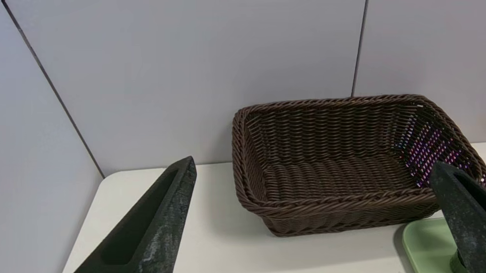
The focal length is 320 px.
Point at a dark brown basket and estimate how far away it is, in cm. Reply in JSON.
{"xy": [337, 155], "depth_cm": 51.4}
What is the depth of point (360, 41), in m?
0.41
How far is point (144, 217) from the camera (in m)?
0.09
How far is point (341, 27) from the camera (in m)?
0.40
